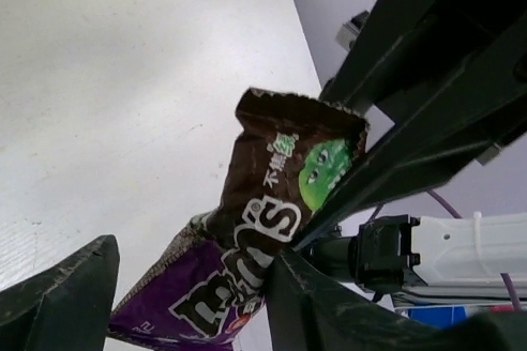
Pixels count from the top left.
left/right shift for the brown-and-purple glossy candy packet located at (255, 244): 21 mm to the right
